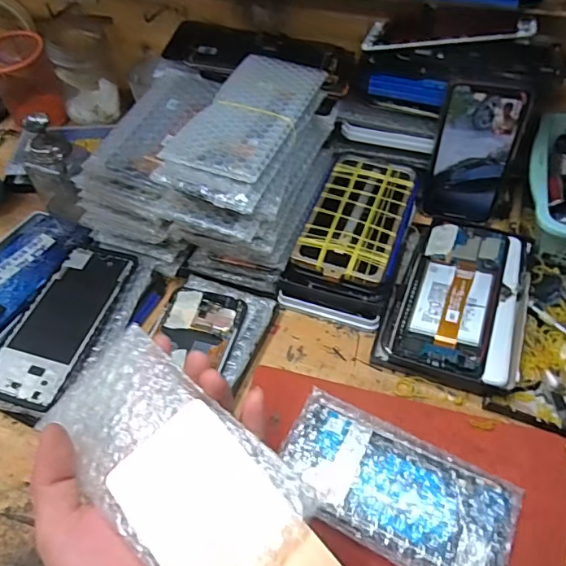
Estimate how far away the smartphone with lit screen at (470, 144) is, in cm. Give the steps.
Edge pixels: (493, 84), (458, 219)
Real size ≈ 13.9 cm
Apparent size = √((493 − 458)² + (219 − 84)²) = 139 px
Focal length ≈ 480 px
Depth = focal length × real size ÷ apparent size = 480 × 13.9 ÷ 139 = 48.0 cm
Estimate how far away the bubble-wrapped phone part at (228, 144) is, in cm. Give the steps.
Edge pixels: (279, 60), (193, 196)
Real size ≈ 14.1 cm
Apparent size = √((279 − 193)² + (196 − 60)²) = 161 px
Depth = focal length × real size ÷ apparent size = 480 × 14.1 ÷ 161 = 42.0 cm
